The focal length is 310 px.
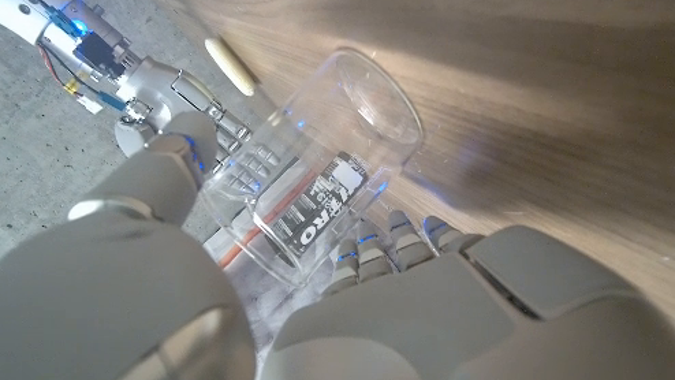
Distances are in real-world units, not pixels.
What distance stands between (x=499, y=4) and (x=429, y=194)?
0.16m

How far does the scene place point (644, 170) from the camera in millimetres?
73

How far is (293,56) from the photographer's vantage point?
240 millimetres

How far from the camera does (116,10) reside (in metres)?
0.77

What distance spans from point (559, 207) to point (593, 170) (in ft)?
0.10

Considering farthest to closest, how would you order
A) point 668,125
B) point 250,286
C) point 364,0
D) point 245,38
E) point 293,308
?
point 250,286 → point 293,308 → point 245,38 → point 364,0 → point 668,125

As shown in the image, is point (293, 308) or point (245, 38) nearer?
point (245, 38)

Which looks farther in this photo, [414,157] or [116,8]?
[116,8]

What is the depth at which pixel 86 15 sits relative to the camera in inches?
13.81

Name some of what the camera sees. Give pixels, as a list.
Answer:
- beaker [324, 171]

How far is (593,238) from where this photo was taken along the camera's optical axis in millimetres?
109

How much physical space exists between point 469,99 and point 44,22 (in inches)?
16.38

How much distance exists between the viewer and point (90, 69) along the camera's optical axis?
35.2cm

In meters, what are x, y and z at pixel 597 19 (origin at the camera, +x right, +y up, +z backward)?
(0.053, 0.032, -0.058)

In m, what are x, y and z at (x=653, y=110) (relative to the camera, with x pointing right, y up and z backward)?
(0.069, 0.016, -0.061)

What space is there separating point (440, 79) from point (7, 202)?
104.2 centimetres

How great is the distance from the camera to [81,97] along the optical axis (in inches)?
15.00

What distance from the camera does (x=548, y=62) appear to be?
7.3 centimetres
